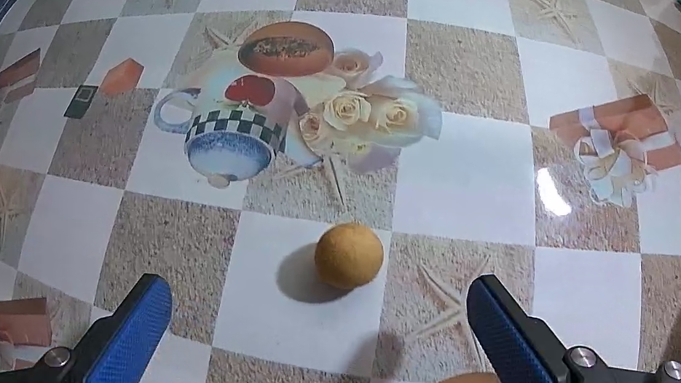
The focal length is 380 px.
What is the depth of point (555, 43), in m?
0.185
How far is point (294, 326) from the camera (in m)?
0.144
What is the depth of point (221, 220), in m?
0.165
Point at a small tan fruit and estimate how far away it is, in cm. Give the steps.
Position in the image: (350, 256)
Edge pixels: (314, 256), (384, 256)
Size in the image = 384 - 314 = 70 px
True size ≈ 2.6 cm
Depth = focal length * true size / size in the image = 380 * 2.6 / 70 = 14.1 cm
